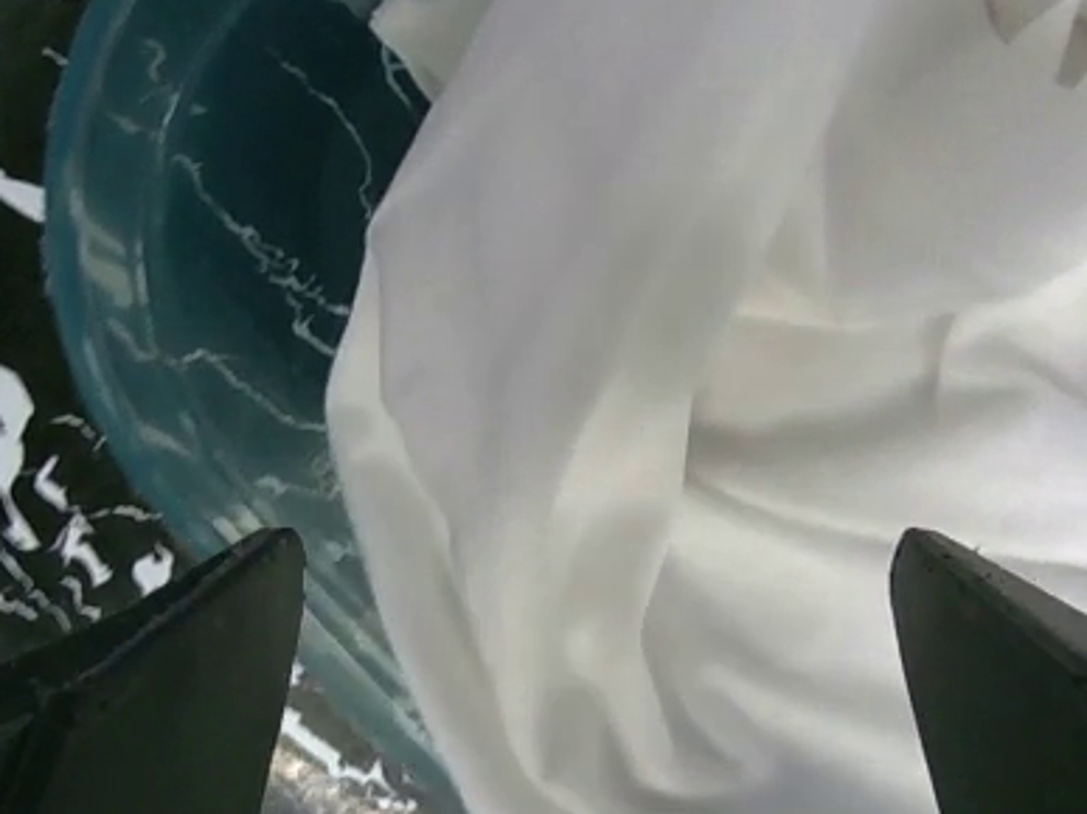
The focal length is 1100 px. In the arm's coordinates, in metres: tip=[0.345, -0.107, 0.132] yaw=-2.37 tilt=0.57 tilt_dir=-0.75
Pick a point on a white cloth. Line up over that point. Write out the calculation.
White cloth: at (804, 234)
Going straight down, the gripper lands at: (599, 499)
Error right in the image ≈ 0.031 m
Error up in the image ≈ 0.039 m
Image right, in the arm's axes = (cos(yaw), sin(yaw)) = (cos(-2.37), sin(-2.37)) = (-0.717, -0.697)
Image up, in the arm's axes = (-sin(yaw), cos(yaw)) = (0.697, -0.717)
Move = error right × image right + error up × image up = 0.031 × (-0.717, -0.697) + 0.039 × (0.697, -0.717) = (0.005, -0.050) m
New position = tip + move = (0.345, -0.107) + (0.005, -0.050) = (0.350, -0.157) m
Distance to move = √(0.005² + (-0.050)²) = 0.050 m
Lined up to begin with (within 0.02 m)? 0.050 ≥ 0.02, so no
